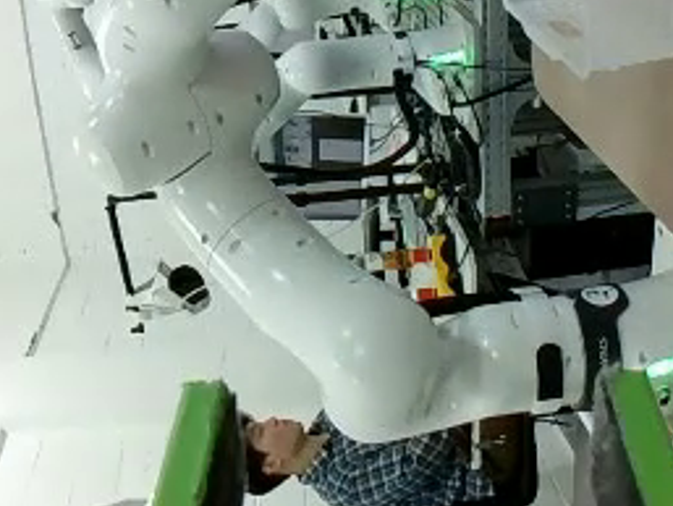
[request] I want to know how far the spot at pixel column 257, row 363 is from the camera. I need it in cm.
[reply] About 447 centimeters.
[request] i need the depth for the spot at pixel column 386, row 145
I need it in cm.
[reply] About 267 centimeters.
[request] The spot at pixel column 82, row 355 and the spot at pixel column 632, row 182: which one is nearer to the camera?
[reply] The spot at pixel column 632, row 182.
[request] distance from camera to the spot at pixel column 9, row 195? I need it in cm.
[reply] About 508 centimeters.
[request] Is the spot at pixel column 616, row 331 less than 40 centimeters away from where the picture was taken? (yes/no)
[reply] No.
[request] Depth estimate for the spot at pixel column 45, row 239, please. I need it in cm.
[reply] About 523 centimeters.
